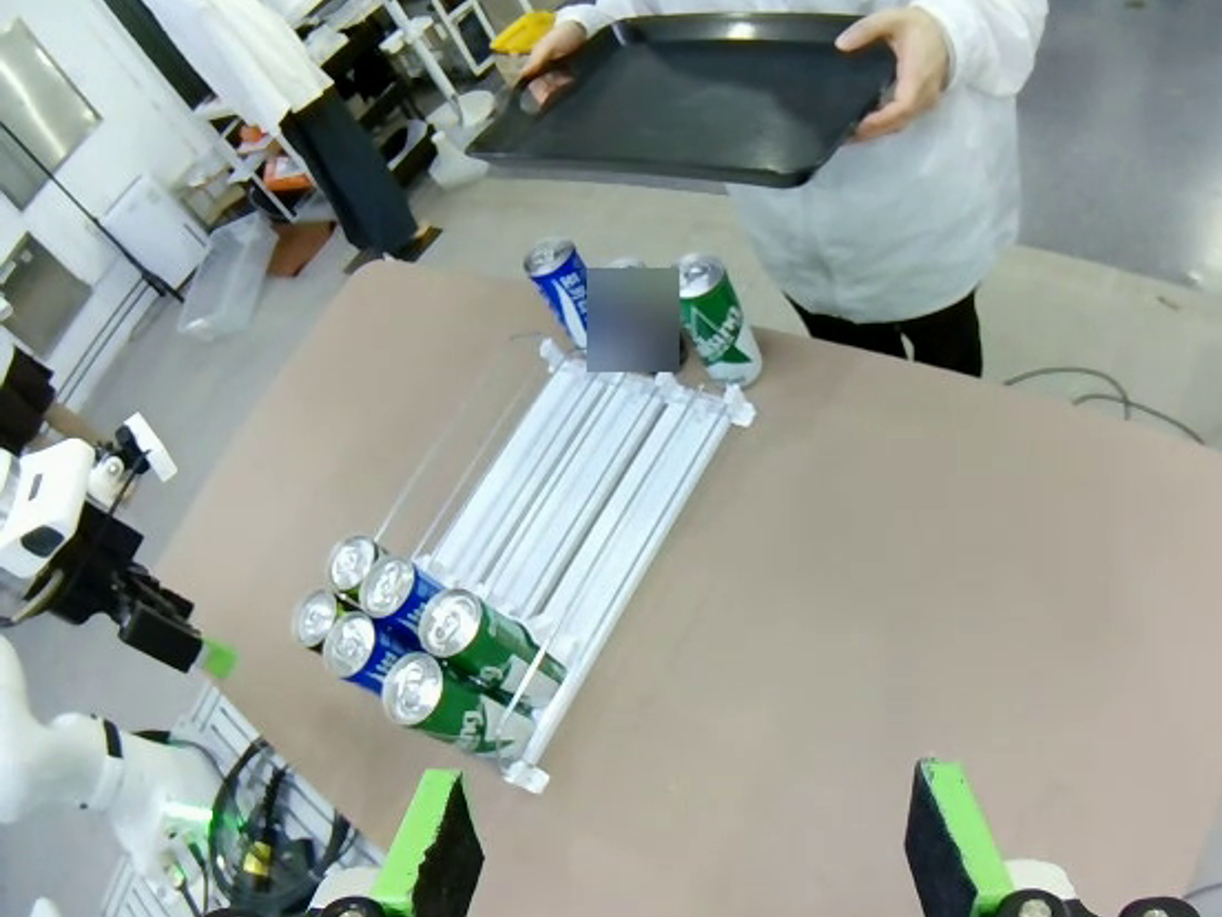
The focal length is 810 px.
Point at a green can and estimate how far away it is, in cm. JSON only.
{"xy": [716, 322], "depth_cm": 65.7}
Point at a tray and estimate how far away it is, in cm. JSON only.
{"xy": [764, 94], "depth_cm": 60.7}
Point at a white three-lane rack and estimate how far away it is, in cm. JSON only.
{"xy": [554, 530], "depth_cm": 71.7}
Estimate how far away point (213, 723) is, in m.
0.951
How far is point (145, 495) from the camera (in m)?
2.652
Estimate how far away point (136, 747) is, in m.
0.796
